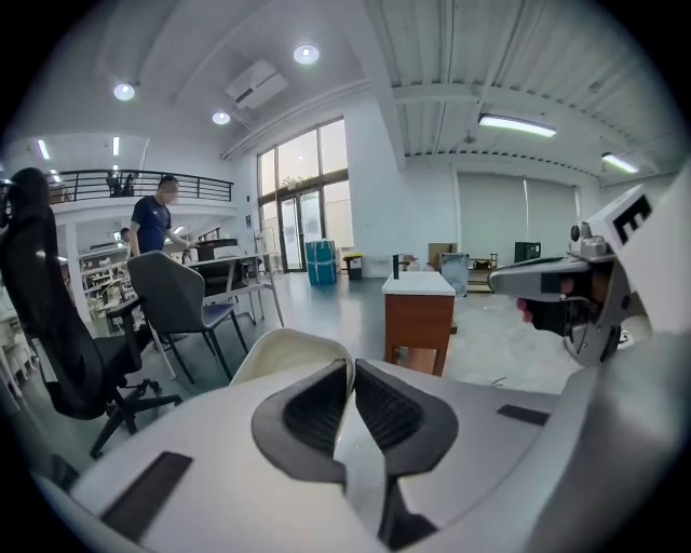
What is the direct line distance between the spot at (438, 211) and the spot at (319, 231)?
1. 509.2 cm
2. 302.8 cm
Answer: 2
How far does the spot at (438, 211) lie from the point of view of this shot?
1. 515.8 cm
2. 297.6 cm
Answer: 2
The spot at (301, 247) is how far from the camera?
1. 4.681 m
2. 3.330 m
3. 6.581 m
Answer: 1
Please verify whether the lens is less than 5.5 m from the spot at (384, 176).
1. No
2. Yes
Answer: 2
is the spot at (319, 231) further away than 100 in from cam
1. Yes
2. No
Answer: 1
